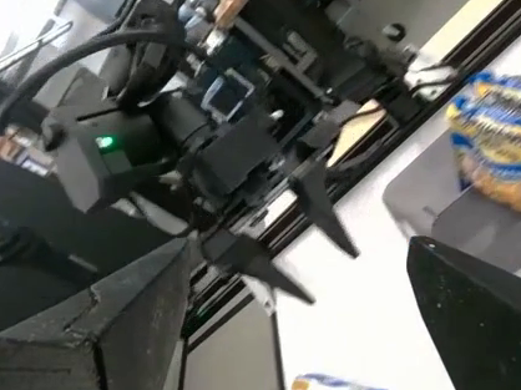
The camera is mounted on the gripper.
In this image, how far are the gripper's fingertips from the grey tray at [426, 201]? I need it in m.
0.417m
